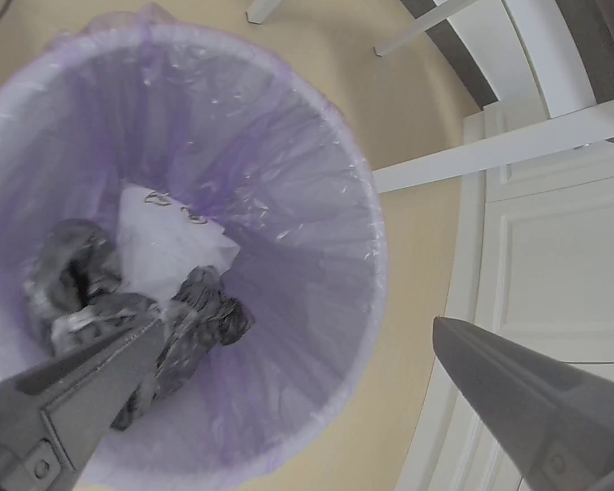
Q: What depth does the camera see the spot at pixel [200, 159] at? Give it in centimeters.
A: 20.4 cm
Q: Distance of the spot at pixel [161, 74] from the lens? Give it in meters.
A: 0.127 m
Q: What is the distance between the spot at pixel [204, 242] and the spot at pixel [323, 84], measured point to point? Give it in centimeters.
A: 44.7 cm
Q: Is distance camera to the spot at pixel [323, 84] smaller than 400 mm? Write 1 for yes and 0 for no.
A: 0
